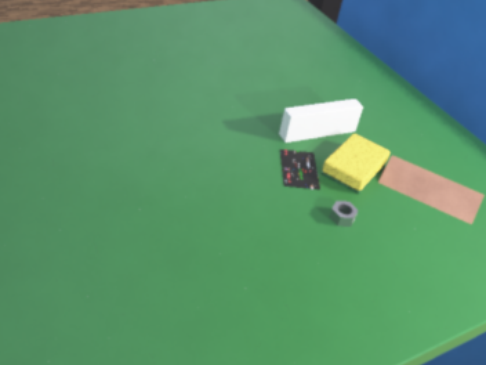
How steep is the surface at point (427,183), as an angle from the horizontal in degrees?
29 degrees

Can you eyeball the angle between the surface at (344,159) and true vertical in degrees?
90 degrees

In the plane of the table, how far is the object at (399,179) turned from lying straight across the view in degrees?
29 degrees

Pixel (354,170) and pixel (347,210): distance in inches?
3 in

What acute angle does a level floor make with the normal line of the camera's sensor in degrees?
40 degrees

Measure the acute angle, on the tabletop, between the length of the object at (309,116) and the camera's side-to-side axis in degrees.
24 degrees

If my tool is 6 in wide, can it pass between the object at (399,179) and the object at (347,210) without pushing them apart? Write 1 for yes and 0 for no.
0

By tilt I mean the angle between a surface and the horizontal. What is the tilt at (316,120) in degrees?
89 degrees

